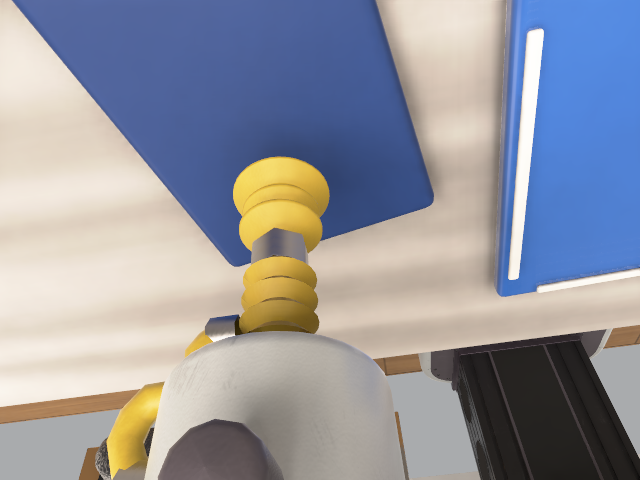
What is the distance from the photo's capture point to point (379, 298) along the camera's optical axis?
8.28 inches

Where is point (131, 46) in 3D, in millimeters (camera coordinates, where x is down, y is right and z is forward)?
(-48, -47, 119)

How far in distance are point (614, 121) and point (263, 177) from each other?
105mm

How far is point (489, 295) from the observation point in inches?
8.37

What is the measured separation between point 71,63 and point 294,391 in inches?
4.14

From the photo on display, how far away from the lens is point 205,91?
0.128 meters

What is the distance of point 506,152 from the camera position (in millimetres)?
148

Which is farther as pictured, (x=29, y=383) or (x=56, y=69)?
(x=29, y=383)

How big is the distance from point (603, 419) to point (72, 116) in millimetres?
1213

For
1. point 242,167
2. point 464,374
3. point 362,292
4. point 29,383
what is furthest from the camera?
point 464,374

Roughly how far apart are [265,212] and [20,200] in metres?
0.105

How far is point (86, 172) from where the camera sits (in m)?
0.155

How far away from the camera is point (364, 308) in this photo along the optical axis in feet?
0.706

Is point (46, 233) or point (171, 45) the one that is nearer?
point (171, 45)

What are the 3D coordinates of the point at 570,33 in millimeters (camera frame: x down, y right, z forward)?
(-52, 63, 121)

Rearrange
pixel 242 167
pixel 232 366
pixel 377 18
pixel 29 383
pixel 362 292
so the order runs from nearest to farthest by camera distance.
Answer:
pixel 232 366 < pixel 377 18 < pixel 242 167 < pixel 362 292 < pixel 29 383

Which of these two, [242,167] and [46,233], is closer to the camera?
[242,167]

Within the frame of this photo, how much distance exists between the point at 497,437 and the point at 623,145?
106.0cm

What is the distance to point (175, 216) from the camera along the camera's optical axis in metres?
0.170

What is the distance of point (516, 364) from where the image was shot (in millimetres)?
1159

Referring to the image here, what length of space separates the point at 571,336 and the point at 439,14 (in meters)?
1.248

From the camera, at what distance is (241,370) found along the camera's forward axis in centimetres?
6.7

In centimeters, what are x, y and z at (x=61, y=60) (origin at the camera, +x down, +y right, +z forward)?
(-4.6, -6.6, 12.2)
